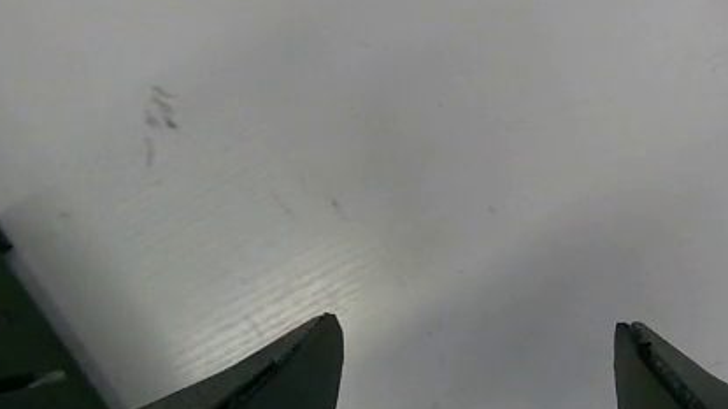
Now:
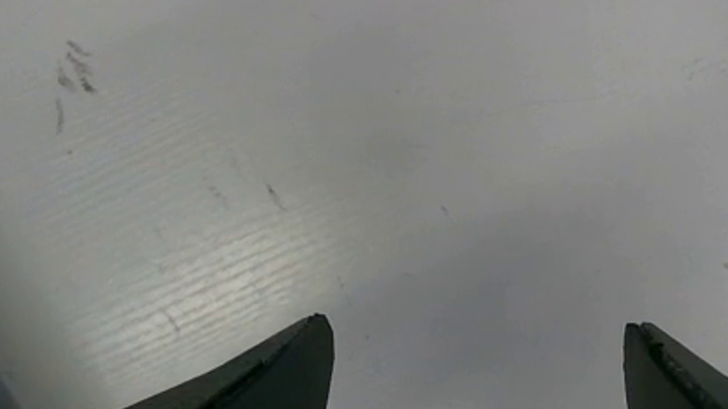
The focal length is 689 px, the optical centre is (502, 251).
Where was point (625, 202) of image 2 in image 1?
[661, 192]
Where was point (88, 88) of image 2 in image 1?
[172, 125]
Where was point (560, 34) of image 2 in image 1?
[588, 41]
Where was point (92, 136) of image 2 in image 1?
[177, 166]
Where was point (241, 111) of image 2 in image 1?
[304, 135]
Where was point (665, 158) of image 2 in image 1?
[697, 148]
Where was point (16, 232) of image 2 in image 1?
[118, 256]
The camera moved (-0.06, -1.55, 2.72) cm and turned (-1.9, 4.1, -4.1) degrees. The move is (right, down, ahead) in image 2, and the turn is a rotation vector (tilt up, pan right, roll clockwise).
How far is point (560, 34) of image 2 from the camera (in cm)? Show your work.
Same point in image 1: (588, 41)
Lens distortion: small
With the camera's turn undone = (588, 41) rotated by (1.9, -4.1, 4.1) degrees = (555, 22)
Shift in y = 22 - 34 = -12 px
Pixels from centre = 22 - 251 = -229 px
Depth = (focal length * move down - pixels from centre * move ahead) / shift = (689 * (-1.55) - (-229) * 2.72) / (-12) = (-1067.95 - (-622.88)) / (-12) = -445.07 / (-12) = 37.1 cm
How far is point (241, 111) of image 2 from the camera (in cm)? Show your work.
Same point in image 1: (304, 135)
Lens distortion: small
With the camera's turn undone = (304, 135) rotated by (1.9, -4.1, 4.1) degrees = (258, 92)
Shift in y = 92 - 111 = -19 px
Pixels from centre = 92 - 251 = -159 px
Depth = (focal length * move down - pixels from centre * move ahead) / shift = (689 * (-1.55) - (-159) * 2.72) / (-19) = (-1067.95 - (-432.48)) / (-19) = -635.47 / (-19) = 33.4 cm
